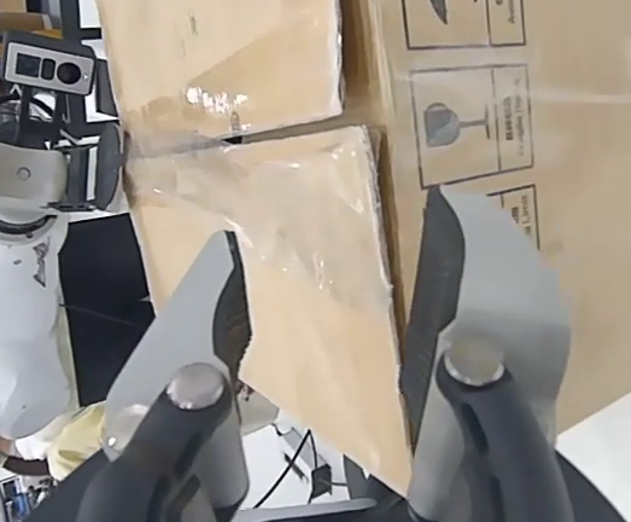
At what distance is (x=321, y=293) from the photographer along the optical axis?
204mm

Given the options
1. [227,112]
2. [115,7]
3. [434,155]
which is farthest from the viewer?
[115,7]

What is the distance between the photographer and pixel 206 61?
0.803ft

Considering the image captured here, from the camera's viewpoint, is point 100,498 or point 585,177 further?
point 585,177

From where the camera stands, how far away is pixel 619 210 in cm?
21.0

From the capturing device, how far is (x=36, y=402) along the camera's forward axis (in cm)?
69.2

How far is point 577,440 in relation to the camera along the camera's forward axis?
0.334 meters

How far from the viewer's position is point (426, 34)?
0.509 ft

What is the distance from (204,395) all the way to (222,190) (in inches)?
7.31

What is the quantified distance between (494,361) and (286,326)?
0.532ft

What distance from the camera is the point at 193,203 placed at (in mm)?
304

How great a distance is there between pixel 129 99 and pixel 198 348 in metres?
0.322

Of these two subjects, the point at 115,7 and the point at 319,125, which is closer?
the point at 319,125

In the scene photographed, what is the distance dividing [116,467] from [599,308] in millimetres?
187

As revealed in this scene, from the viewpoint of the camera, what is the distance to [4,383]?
67.0 centimetres

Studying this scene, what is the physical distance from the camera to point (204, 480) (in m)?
0.084

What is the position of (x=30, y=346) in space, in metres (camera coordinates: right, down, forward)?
(-0.305, 0.092, 0.654)

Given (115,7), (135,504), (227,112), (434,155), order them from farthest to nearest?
1. (115,7)
2. (227,112)
3. (434,155)
4. (135,504)

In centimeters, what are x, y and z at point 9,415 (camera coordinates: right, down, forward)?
(-33.8, 17.1, 68.1)

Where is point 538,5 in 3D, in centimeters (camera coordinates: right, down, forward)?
(7.1, -8.0, 17.3)

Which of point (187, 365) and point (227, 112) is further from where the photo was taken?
point (227, 112)

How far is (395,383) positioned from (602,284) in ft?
0.306
